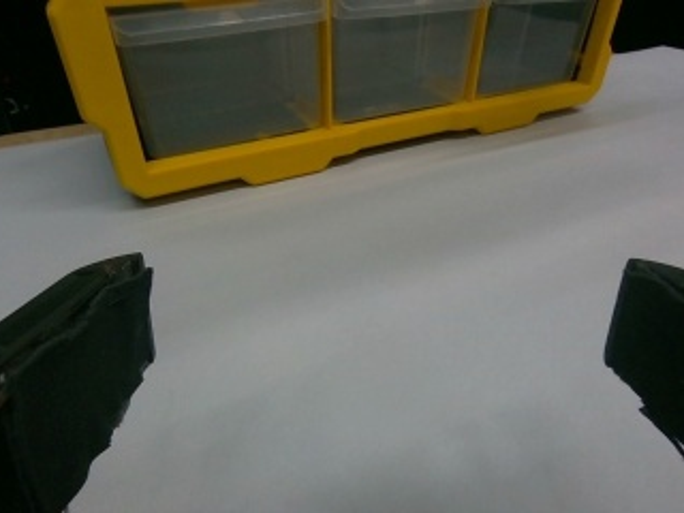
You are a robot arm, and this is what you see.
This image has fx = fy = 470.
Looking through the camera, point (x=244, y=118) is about 29.1 cm away.
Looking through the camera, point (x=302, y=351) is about 18.9 cm away.
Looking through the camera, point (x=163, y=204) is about 28.5 cm away.
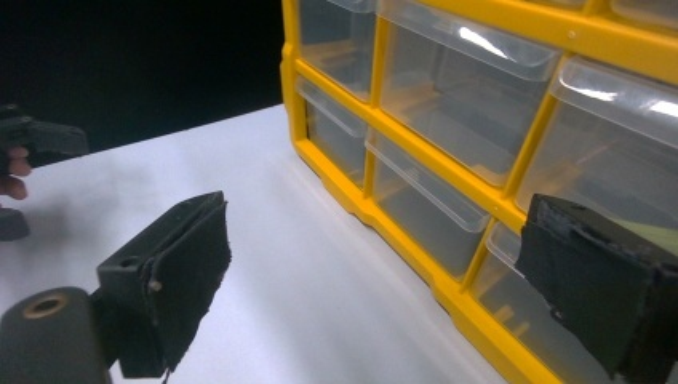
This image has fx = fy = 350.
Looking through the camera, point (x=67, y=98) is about 41.4 cm away.
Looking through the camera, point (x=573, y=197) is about 16.3 cm away.
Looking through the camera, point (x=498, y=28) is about 15.8 cm away.
